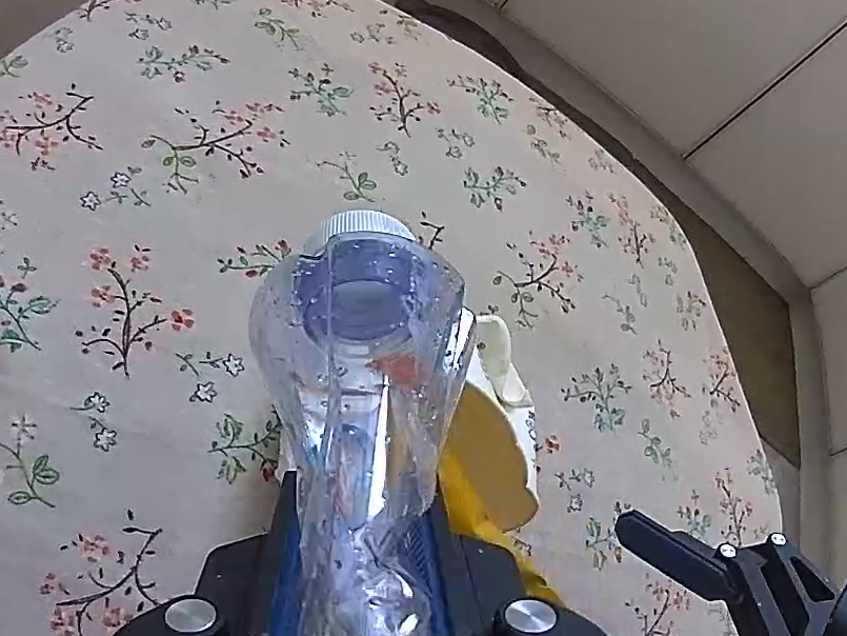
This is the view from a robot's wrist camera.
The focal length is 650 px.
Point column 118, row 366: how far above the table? 0.0 inches
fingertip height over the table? 5.1 inches
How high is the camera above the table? 9.7 inches
